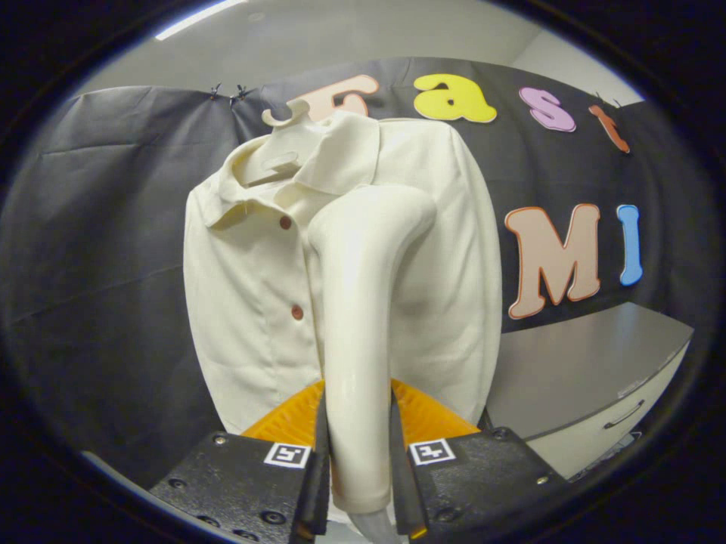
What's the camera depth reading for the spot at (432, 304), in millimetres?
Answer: 208 mm
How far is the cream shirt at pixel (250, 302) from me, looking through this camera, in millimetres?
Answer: 250 mm
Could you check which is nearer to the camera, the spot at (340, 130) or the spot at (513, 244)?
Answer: The spot at (340, 130)
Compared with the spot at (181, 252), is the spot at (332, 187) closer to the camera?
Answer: Yes
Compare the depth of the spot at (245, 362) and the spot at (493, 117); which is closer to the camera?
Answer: The spot at (245, 362)
